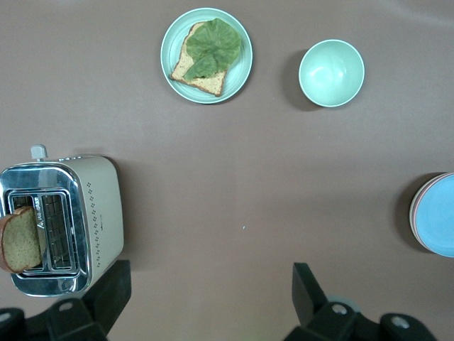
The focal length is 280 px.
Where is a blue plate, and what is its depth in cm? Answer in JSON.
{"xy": [441, 214], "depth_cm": 61.9}
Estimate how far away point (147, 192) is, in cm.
65.8
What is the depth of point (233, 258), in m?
0.675
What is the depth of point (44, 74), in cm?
62.5
